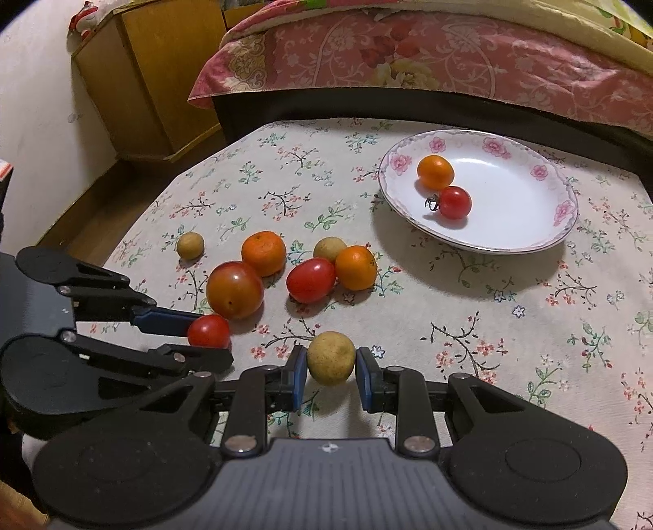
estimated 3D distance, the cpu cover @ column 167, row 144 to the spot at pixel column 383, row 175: Not in this picture.
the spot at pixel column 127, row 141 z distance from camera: 81 centimeters.
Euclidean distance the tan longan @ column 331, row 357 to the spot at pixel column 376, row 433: 6 centimeters.
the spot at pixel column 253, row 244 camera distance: 22 centimeters.
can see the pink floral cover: Yes.
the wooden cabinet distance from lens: 57 centimeters.
